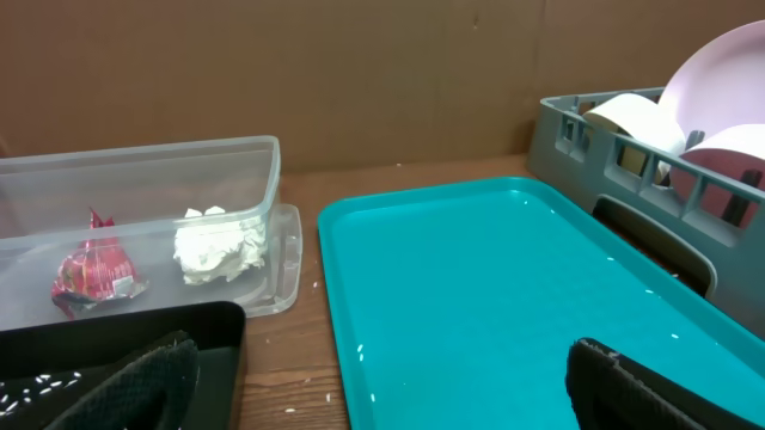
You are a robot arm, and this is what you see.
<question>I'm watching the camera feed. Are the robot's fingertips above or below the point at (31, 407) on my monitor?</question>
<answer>Above</answer>
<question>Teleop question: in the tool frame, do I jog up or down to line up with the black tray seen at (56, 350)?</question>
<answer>Down</answer>
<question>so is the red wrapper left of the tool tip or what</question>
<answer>Yes</answer>
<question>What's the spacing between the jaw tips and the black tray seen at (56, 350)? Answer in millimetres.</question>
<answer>319 mm</answer>
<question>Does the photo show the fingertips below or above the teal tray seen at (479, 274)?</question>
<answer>Below</answer>
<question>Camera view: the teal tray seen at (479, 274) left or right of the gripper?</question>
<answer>Right</answer>
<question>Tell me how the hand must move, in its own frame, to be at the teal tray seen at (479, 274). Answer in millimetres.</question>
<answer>Right: 94 mm, down: 146 mm, forward: 245 mm</answer>
